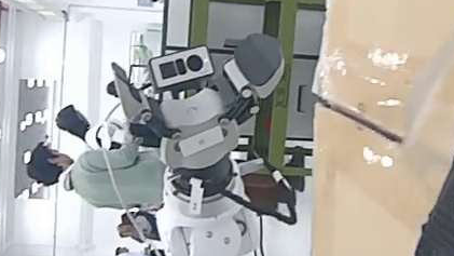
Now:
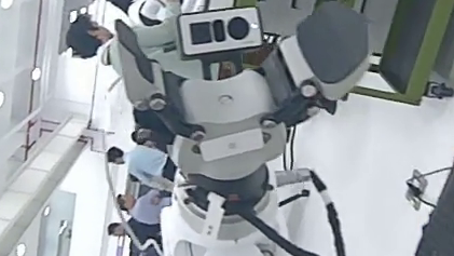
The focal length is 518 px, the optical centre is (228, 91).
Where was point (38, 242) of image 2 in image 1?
out of view
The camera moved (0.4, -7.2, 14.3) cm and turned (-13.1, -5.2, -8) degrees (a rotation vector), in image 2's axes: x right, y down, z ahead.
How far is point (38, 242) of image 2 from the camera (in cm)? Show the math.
In image 1: out of view, so can't triangulate
Depth: about 581.7 cm
